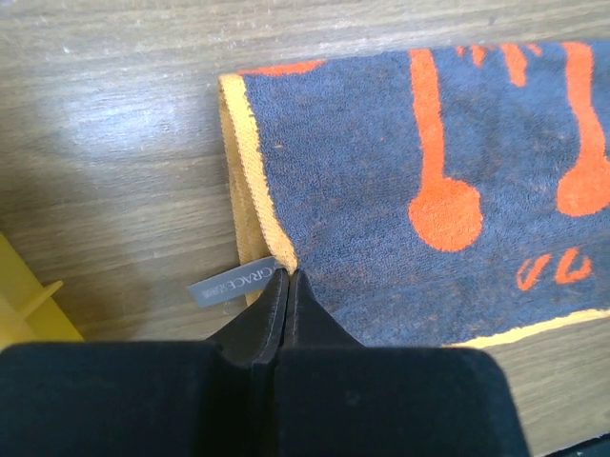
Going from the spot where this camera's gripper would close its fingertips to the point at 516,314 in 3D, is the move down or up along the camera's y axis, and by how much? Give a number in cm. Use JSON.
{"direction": "down", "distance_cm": 2.9}

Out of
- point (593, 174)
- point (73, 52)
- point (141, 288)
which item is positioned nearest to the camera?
point (73, 52)

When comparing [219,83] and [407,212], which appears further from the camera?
[407,212]

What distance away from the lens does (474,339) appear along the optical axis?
213mm

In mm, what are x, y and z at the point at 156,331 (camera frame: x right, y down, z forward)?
(-71, 47, 176)

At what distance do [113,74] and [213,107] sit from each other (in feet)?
0.133

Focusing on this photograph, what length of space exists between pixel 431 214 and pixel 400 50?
7.6cm

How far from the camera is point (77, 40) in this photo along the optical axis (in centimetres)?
14.5

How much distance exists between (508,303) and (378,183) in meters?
0.115

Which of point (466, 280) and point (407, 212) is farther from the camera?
point (466, 280)

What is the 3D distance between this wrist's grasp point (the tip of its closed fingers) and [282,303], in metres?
0.042

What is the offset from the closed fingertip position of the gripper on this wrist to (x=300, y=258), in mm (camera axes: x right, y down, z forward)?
(4, -8, 7)

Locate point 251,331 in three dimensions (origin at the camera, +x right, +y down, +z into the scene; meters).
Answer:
(-0.013, 0.023, 0.086)

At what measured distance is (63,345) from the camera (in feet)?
0.112

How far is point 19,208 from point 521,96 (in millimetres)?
231

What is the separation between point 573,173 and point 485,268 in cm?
6.5

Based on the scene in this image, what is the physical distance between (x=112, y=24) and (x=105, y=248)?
92 mm

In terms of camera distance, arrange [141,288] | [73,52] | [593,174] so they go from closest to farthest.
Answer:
[73,52]
[141,288]
[593,174]

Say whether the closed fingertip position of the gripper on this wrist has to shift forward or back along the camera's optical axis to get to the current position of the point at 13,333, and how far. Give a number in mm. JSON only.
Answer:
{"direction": "back", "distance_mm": 42}

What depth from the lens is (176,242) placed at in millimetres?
170

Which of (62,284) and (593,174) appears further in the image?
(593,174)

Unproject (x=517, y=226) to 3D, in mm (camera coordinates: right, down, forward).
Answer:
(107, -4, 189)

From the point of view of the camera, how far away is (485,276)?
0.205 m

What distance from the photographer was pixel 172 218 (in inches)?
6.58

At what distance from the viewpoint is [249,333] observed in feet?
0.278

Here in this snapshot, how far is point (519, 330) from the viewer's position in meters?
0.221

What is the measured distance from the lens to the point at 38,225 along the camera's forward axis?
0.506 feet
